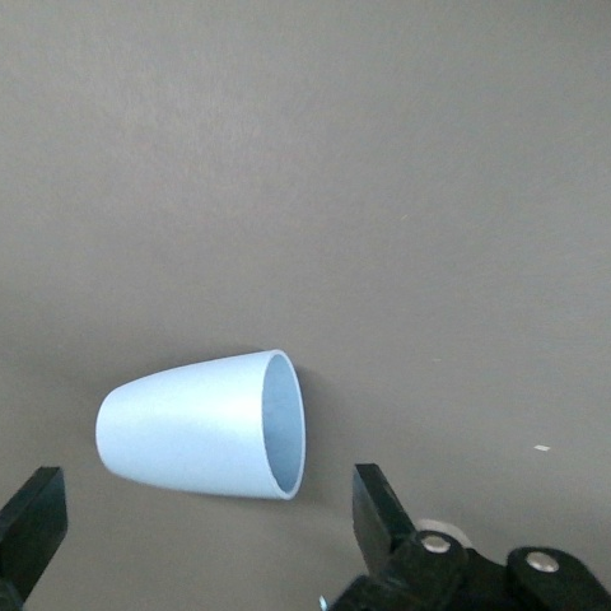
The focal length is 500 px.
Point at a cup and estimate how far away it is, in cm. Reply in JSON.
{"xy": [214, 427], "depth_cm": 24.2}
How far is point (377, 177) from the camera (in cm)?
29.1
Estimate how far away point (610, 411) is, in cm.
26.2
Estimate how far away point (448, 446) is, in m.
0.283
